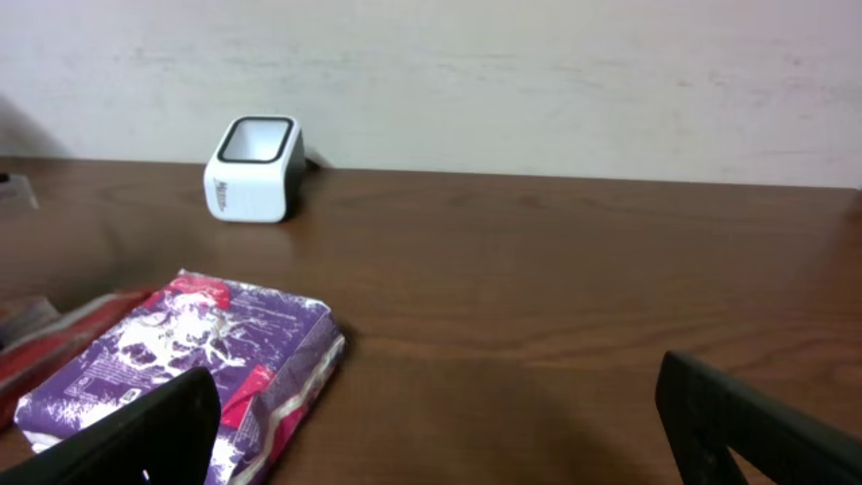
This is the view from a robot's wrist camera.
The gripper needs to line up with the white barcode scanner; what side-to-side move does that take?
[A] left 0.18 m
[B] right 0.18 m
A

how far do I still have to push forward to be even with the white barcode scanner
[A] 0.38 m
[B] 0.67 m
A

